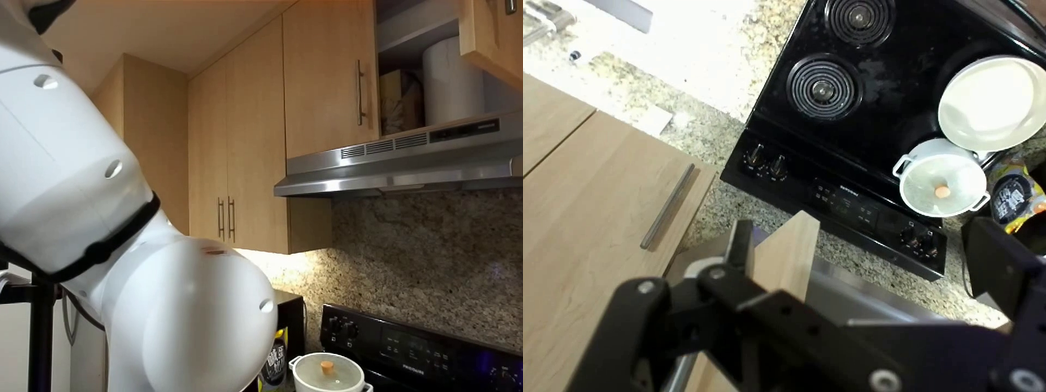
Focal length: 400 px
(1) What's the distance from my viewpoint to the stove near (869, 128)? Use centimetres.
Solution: The estimated depth of the stove near (869, 128) from the camera is 123.5 cm.
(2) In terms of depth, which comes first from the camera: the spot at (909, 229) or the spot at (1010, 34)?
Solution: Of the spot at (909, 229) and the spot at (1010, 34), the lower depth value goes to the spot at (1010, 34).
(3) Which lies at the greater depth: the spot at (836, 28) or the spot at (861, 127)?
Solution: Of the two, the spot at (836, 28) and the spot at (861, 127), the farther is the spot at (861, 127).
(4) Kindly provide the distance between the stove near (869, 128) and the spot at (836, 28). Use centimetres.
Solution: The segment joining the stove near (869, 128) and the spot at (836, 28) has a length of 31.7 cm.
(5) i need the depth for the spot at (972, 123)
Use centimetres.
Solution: From the lens, the spot at (972, 123) is about 116.7 cm away.
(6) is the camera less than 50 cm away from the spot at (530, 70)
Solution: No
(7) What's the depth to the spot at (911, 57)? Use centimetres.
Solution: The distance between the lens and the spot at (911, 57) is 107.7 cm.
